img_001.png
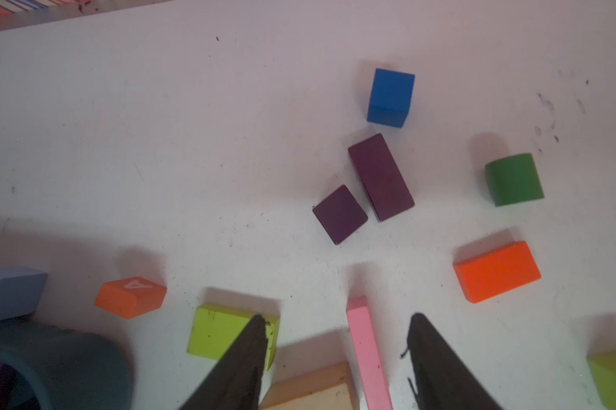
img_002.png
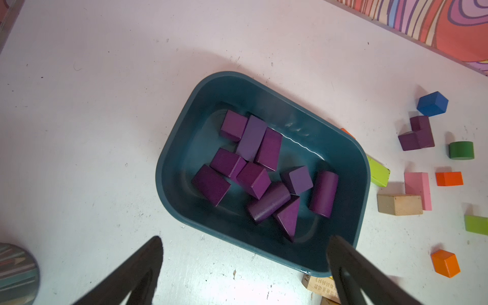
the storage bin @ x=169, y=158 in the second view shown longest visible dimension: 24.3 cm.
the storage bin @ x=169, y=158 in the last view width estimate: 16.3 cm.
